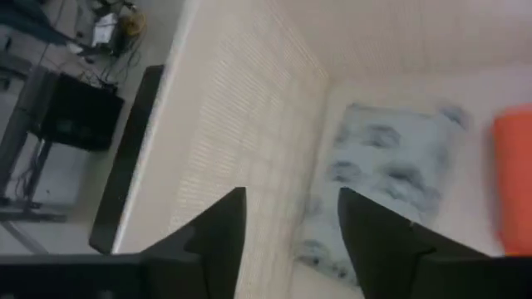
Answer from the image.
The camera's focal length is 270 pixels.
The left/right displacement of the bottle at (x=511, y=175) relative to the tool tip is 18.0 cm to the right.
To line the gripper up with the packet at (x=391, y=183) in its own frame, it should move 10.5 cm to the right and 5.9 cm down.
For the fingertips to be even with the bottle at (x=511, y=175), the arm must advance 9.4 cm.
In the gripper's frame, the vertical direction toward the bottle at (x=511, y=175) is down.
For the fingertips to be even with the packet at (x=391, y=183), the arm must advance 13.2 cm.
